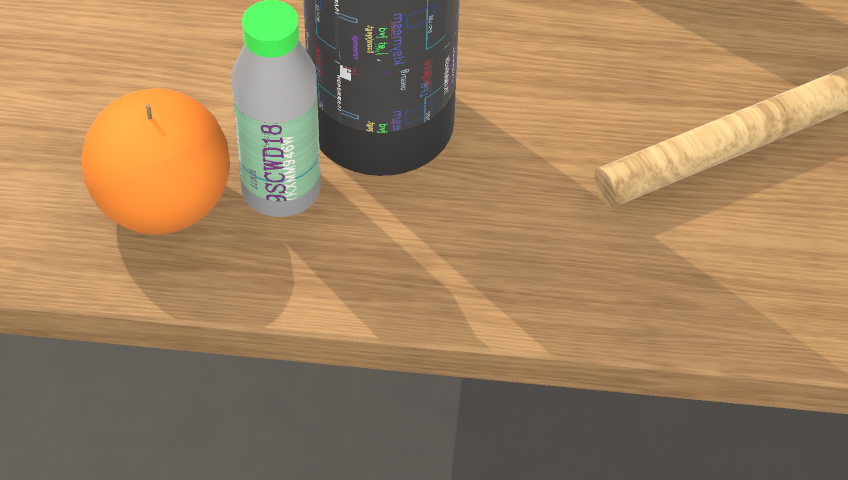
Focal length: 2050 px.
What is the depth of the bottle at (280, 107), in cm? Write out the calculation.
True size ≈ 4.6 cm
Endpoints: (234, 111), (317, 105)
Size in pixels = √((317 − 234)² + (111 − 105)²) = 83 px
Depth = focal length × true size / size in pixels = 2050 × 4.6 / 83 = 113.6 cm
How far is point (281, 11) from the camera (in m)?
1.10
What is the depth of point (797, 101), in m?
1.22
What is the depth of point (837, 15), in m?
1.30
